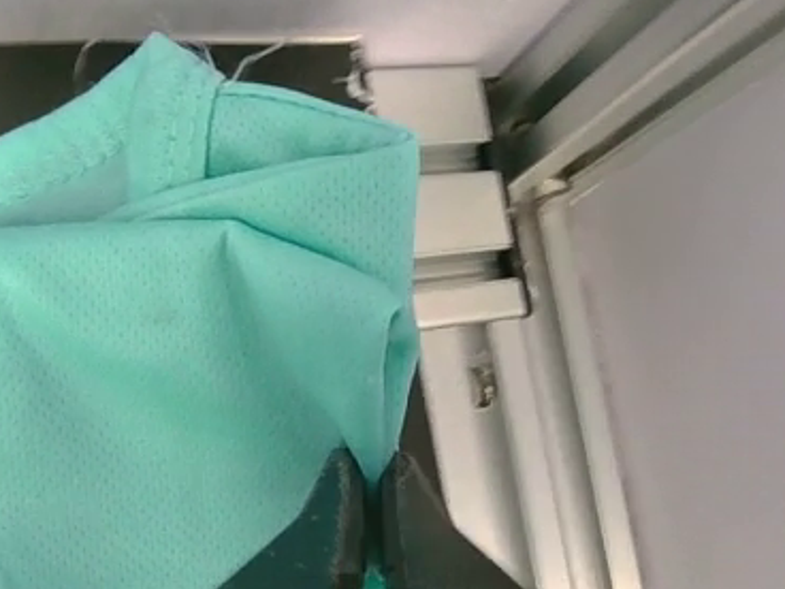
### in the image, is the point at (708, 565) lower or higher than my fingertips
lower

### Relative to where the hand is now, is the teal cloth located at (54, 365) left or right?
left

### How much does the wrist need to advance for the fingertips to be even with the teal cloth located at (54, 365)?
13 mm

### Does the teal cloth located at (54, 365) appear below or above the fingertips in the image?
above

